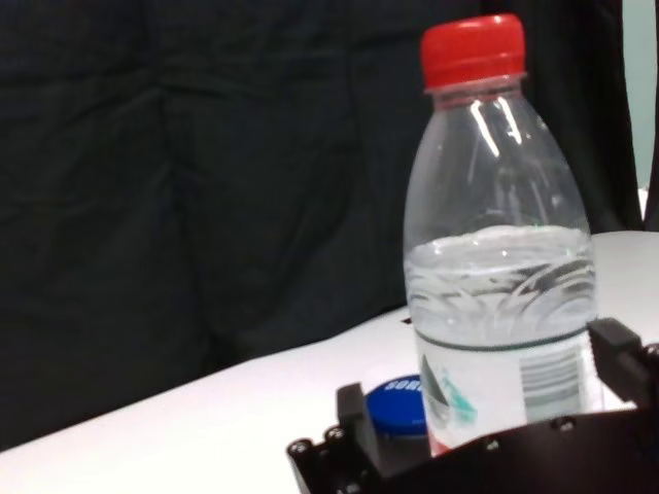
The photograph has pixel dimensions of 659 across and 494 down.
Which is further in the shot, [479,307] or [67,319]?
[67,319]

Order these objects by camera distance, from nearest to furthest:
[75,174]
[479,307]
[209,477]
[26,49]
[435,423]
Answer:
[479,307] < [435,423] < [209,477] < [26,49] < [75,174]

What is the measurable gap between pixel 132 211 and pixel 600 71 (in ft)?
1.809

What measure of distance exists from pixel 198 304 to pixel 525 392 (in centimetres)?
41.0

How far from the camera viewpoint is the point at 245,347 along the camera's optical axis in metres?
0.579

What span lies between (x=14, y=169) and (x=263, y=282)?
0.222 metres

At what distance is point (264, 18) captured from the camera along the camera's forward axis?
52.8 cm

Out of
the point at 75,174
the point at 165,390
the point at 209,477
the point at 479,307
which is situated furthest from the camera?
the point at 165,390

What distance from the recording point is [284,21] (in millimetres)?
537

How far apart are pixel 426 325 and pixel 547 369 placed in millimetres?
40

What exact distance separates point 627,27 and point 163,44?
0.536m

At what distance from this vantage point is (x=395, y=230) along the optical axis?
0.624m

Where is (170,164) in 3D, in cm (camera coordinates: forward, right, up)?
(52.3, -14.0, 7.9)

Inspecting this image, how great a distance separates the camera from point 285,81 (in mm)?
544

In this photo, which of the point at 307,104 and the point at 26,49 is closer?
the point at 26,49

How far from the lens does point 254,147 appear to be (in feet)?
1.774

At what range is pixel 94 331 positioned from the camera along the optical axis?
49.8 centimetres

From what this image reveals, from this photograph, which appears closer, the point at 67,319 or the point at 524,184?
the point at 524,184

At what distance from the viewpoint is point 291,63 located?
0.545 metres

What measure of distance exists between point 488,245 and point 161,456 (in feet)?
1.053

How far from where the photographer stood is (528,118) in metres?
0.201

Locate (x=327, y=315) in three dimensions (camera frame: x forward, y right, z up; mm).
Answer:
(596, -9, -55)

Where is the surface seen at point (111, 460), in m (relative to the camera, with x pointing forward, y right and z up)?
(0.435, -0.157, -0.141)
